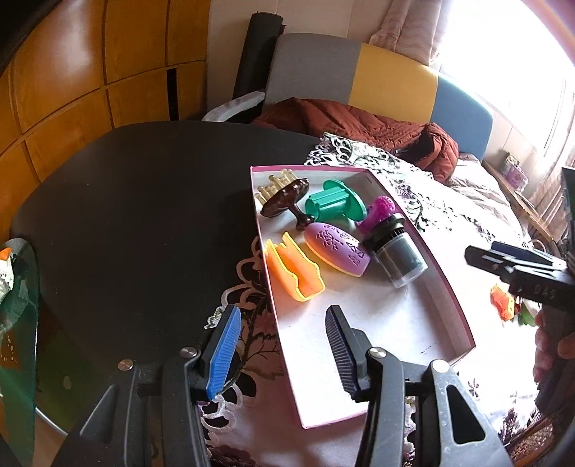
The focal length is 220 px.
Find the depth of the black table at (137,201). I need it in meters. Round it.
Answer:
0.27 m
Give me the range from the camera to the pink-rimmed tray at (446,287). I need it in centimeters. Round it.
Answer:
19 cm
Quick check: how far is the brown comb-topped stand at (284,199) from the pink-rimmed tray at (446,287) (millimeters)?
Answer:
202 mm
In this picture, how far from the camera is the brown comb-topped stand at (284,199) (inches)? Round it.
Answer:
9 in
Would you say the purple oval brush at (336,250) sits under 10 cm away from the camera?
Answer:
no
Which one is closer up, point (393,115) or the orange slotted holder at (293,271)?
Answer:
the orange slotted holder at (293,271)
